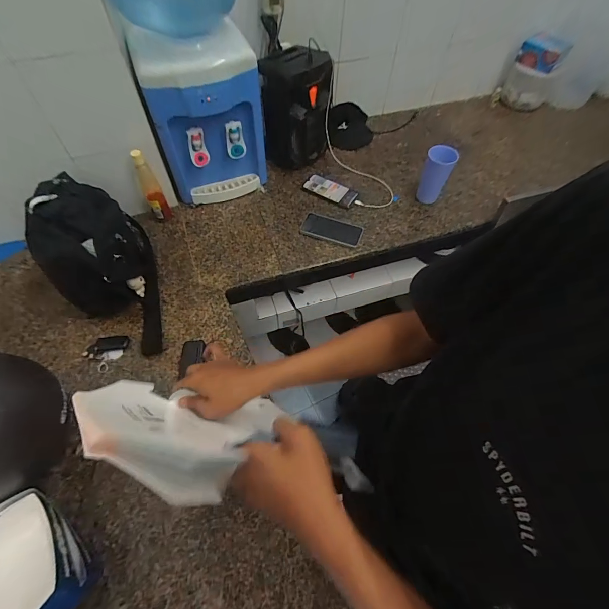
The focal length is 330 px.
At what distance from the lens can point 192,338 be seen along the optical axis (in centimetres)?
76.5

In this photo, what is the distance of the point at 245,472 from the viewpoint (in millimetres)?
300

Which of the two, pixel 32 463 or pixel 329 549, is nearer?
pixel 329 549

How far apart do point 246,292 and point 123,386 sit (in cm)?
44.1

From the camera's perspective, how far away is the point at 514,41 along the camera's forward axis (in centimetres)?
115.4

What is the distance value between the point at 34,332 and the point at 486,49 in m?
1.60

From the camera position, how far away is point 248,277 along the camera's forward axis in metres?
0.86

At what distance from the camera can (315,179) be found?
103.9cm

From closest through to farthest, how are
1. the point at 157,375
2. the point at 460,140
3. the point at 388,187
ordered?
the point at 157,375 → the point at 388,187 → the point at 460,140

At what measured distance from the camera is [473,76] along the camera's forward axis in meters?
1.21

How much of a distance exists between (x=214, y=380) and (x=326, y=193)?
735 mm

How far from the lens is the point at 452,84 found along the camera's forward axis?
121.8 centimetres

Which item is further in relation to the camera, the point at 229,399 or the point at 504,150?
the point at 504,150

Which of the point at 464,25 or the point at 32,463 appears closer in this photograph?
the point at 32,463

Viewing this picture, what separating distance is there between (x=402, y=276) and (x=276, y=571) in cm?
85.4

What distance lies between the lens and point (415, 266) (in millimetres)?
1076

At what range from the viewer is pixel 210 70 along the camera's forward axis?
2.332ft

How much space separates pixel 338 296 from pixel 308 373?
0.64 meters

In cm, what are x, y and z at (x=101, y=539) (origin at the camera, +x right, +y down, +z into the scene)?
(-34.4, 39.9, 54.8)

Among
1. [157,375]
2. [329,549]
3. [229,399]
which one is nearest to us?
[329,549]

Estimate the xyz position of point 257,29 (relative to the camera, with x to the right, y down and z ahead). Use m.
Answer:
(-0.132, -0.768, 0.950)

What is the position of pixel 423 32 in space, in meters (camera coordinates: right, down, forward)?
(0.363, -0.834, 1.054)

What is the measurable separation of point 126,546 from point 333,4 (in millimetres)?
1318
